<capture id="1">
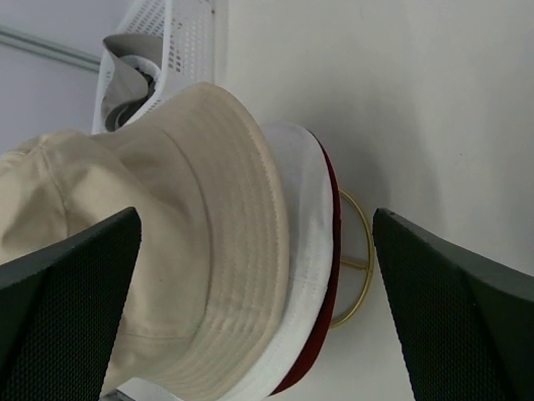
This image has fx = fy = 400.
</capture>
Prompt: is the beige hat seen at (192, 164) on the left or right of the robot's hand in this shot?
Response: Left.

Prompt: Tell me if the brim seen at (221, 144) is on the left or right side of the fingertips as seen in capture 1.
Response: Left.

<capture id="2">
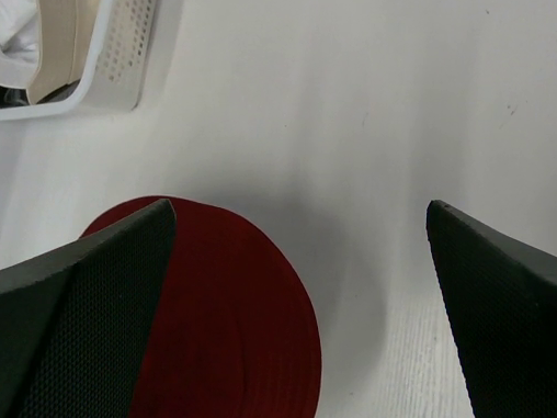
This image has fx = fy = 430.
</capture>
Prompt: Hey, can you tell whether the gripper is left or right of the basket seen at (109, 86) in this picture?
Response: Right.

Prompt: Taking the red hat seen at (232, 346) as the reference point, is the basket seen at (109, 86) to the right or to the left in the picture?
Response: Left.

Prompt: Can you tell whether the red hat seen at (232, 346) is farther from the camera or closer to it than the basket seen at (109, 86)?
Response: Closer.

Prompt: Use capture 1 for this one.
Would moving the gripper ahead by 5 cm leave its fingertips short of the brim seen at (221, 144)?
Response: Yes.

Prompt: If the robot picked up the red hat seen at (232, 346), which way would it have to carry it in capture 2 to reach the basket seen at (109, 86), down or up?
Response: Up.

